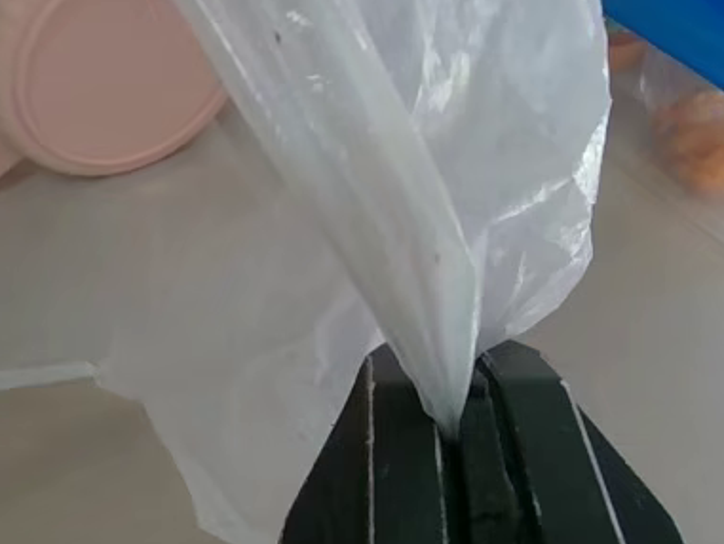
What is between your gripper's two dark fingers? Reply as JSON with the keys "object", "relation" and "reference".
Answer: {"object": "translucent white plastic", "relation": "between", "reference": "dark gripper fingers"}
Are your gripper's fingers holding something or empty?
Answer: Your gripper's fingers are closed on a piece of thin, whitish plastic.
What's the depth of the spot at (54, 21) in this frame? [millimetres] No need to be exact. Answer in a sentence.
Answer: The distance from the camera to the spot at (54, 21) is 168 millimeters.
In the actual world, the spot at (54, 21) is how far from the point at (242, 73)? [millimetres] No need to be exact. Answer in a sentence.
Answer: The distance from the spot at (54, 21) to the point at (242, 73) is 119 millimeters.
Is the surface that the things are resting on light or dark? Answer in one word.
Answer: Light
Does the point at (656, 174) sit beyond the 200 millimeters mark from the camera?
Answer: yes
